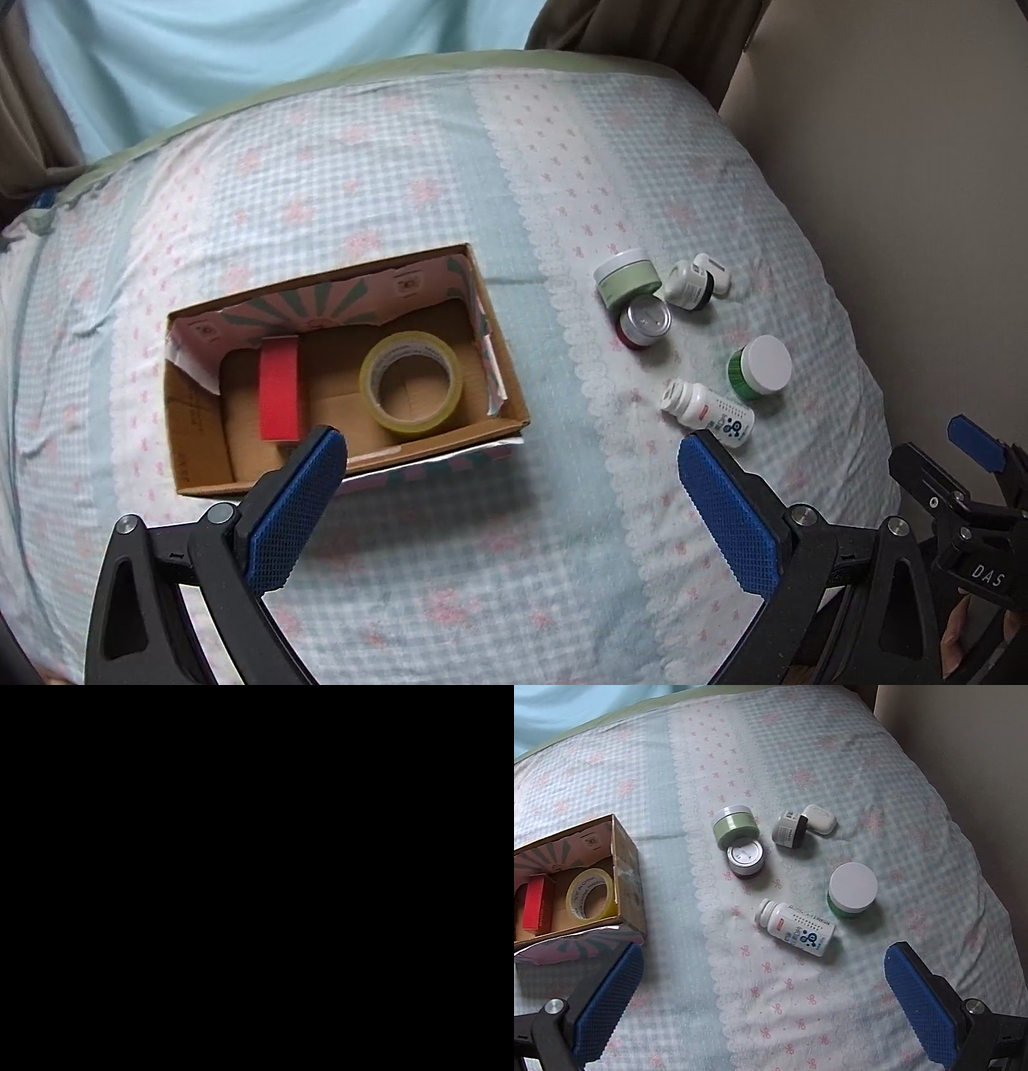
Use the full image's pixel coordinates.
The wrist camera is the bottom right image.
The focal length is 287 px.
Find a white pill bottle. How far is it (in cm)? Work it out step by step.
Position in the image: (795, 928)
Edges: (757, 911), (830, 942)
Apparent size = sqrt((830 - 757)^2 + (942 - 911)^2) = 79 px
Real size ≈ 10.5 cm
Distance = focal length * real size / apparent size = 287 * 10.5 / 79 = 38.1 cm
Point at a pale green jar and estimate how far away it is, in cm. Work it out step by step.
Position in the image: (734, 825)
Edges: (713, 833), (754, 818)
Apparent size = sqrt((754 - 713)^2 + (833 - 818)^2) = 44 px
Real size ≈ 6.4 cm
Distance = focal length * real size / apparent size = 287 * 6.4 / 44 = 41.7 cm
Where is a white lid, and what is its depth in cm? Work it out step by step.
Position in the image: (853, 889)
Edges: (852, 861), (852, 918)
Apparent size = 918 - 861 = 57 px
Real size ≈ 7.7 cm
Distance = focal length * real size / apparent size = 287 * 7.7 / 57 = 38.8 cm
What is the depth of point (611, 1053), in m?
0.307
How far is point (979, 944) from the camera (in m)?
0.360
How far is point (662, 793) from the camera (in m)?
0.514
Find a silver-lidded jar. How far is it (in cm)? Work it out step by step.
Position in the image: (746, 860)
Edges: (745, 837), (745, 878)
Apparent size = 878 - 837 = 41 px
Real size ≈ 6.0 cm
Distance = focal length * real size / apparent size = 287 * 6.0 / 41 = 42.0 cm
